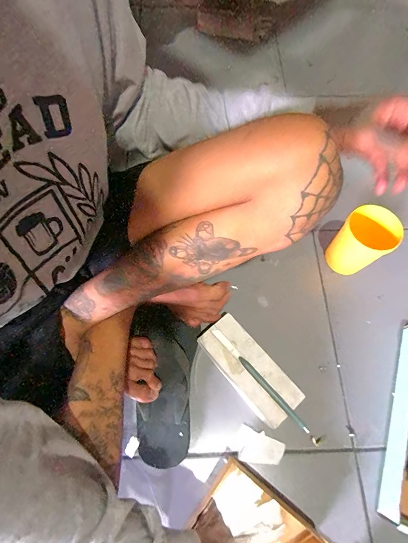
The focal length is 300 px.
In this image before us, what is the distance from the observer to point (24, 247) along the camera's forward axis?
321mm

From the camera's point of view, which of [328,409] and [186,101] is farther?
[328,409]

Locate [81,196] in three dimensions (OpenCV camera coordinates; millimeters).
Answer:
(-137, -84, 335)

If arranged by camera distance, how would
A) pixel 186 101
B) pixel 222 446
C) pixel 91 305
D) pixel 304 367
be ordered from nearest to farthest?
pixel 186 101 → pixel 91 305 → pixel 222 446 → pixel 304 367

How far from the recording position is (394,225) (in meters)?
0.50

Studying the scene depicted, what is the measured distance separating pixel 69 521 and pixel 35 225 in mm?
281

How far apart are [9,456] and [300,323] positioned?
45.3 centimetres

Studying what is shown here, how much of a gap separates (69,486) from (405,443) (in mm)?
462

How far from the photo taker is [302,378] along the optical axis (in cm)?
52.7

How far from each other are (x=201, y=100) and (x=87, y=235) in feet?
0.72

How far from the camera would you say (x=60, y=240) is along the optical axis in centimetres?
35.0

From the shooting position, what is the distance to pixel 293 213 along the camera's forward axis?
29.2 centimetres

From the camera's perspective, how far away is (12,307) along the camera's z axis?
0.33 m

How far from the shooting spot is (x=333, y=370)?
1.721ft

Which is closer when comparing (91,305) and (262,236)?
(262,236)

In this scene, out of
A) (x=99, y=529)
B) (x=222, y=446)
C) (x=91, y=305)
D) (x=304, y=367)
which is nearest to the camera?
(x=99, y=529)

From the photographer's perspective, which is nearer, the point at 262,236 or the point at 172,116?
the point at 262,236

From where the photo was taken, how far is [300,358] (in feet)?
1.76

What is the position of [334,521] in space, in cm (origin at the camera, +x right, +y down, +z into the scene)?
(19.3, 37.0, 44.4)

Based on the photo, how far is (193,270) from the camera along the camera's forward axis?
0.36m

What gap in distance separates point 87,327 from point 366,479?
479 millimetres

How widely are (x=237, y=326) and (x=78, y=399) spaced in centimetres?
26.3

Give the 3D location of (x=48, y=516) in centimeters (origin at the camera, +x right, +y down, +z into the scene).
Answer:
(-13.2, 20.8, 25.6)
